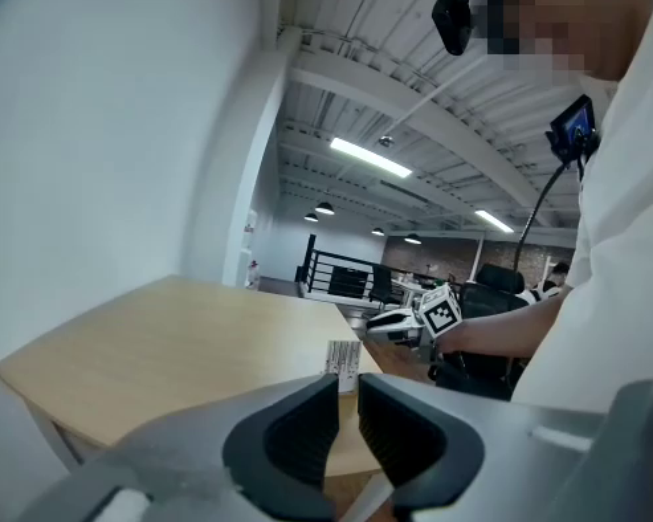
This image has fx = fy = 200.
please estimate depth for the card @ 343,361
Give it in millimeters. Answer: 442 mm.
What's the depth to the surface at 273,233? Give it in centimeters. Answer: 474.3 cm.
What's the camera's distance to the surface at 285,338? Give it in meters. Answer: 0.671 m.
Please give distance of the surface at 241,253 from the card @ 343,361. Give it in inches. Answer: 76.8 in.
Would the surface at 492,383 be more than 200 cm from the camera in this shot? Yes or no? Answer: No.
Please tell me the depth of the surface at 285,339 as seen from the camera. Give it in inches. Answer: 26.2 in.
